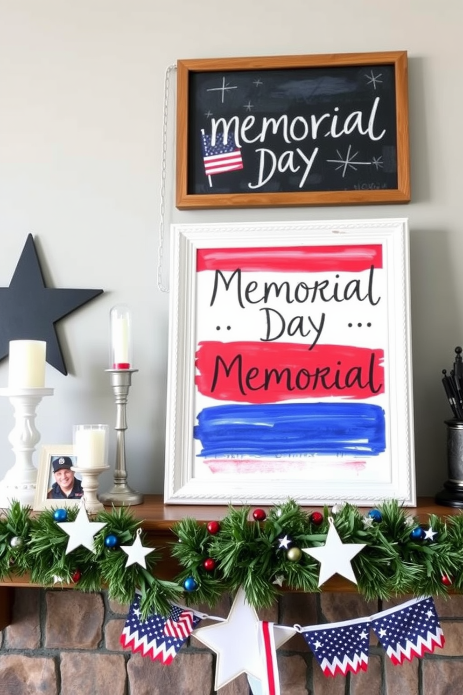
The range from the camera to the white pillar candle at (121, 337) is 1.67 m.
The spot at pixel (401, 37) lies at a distance from the silver candlestick at (120, 427) of about 0.95 m.
The camera is separated from the portrait photo of man in cap at (65, 480) by 1.59 m.
Depth comparison of the white candle holder at (90, 486) and the metal hanging chain at (164, 177): the farther is the metal hanging chain.
Along the camera's viewing axis, the white wooden star ornament at (239, 642) is 1.51 m out.
Measured point to point, the metal hanging chain at (164, 177) and the white wooden star ornament at (239, 642) are 0.90 m apart.
